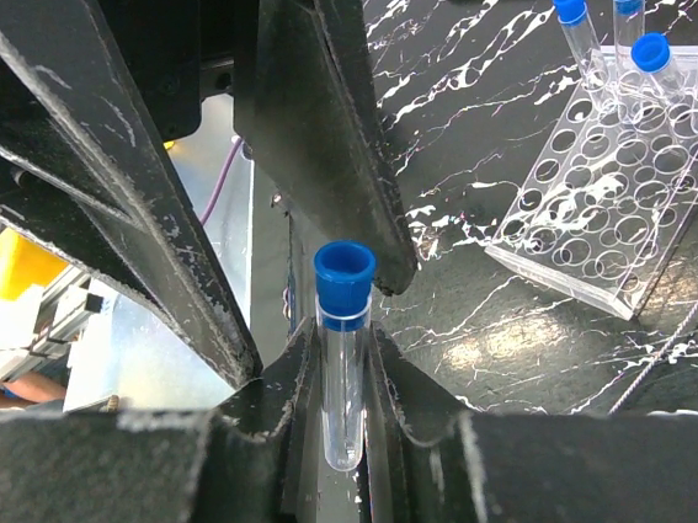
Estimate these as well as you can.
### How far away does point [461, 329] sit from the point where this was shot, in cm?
30.9

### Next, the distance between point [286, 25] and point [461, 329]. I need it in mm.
237

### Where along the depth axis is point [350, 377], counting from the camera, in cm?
12.4

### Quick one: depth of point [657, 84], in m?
0.235

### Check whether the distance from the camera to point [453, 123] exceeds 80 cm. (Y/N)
N

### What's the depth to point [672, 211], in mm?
246

